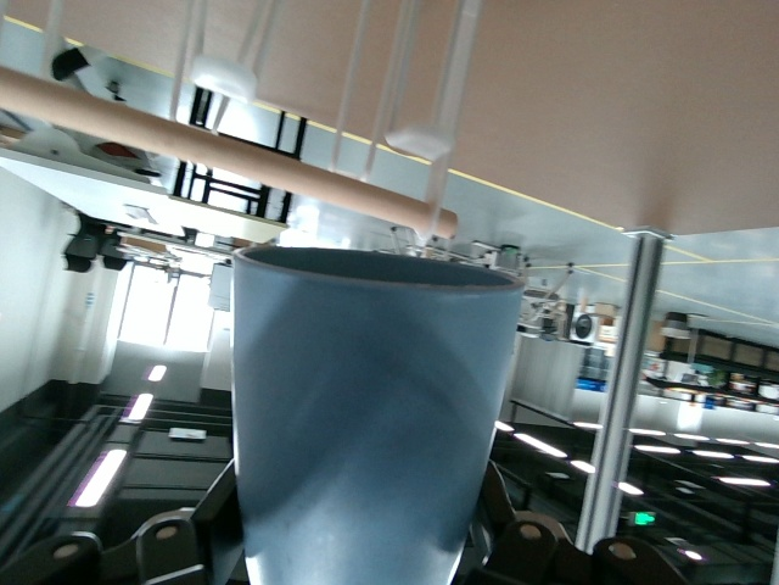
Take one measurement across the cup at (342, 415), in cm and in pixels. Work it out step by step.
True size ~ 6.2 cm
Opposite edges: (233, 415), (498, 415)
Size in pixels = 498 - 233 = 265 px
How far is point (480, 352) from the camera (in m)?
0.096
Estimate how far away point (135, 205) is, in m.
1.718
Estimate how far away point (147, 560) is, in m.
0.099
